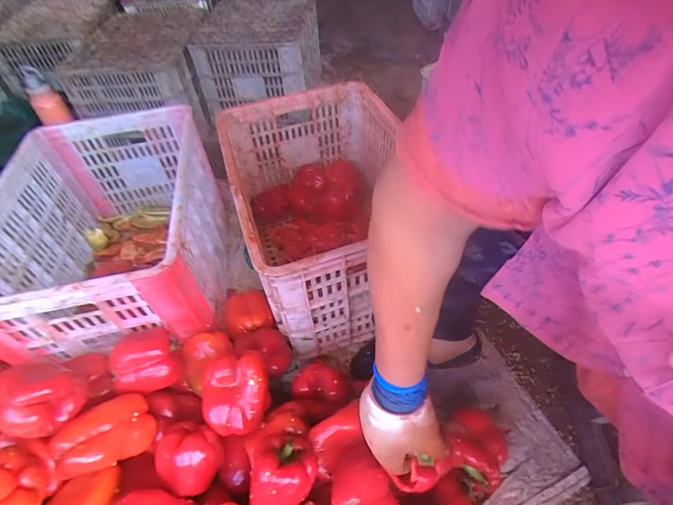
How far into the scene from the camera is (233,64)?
114.7 centimetres

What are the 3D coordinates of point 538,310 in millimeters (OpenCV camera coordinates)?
(211, 60, 403)

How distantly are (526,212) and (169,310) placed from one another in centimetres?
53.8

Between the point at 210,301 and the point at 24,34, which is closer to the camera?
the point at 210,301

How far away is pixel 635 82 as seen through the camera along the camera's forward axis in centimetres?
15.4

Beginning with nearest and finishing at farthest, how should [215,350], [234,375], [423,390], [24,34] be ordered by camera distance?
[423,390] → [234,375] → [215,350] → [24,34]

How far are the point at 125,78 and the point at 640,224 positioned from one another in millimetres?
1201

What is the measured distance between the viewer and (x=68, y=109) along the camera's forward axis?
3.915 ft

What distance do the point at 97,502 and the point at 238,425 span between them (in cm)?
19.5

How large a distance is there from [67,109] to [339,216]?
95.3 cm

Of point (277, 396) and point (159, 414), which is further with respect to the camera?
point (277, 396)

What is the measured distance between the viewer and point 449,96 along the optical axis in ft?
0.779

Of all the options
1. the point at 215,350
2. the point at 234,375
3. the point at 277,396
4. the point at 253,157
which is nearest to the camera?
the point at 234,375

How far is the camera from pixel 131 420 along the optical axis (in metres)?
0.541

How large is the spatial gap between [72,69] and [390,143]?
88.1 cm

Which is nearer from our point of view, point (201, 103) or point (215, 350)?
point (215, 350)

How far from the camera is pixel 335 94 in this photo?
935 mm

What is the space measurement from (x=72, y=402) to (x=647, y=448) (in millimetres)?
642

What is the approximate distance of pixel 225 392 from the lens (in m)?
0.573

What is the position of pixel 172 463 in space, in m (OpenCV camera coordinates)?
(-0.226, 0.292, 0.533)

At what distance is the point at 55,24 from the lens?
1.250 m

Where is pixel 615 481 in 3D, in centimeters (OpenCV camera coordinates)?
(41.4, 33.9, 57.1)

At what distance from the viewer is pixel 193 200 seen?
0.770 m
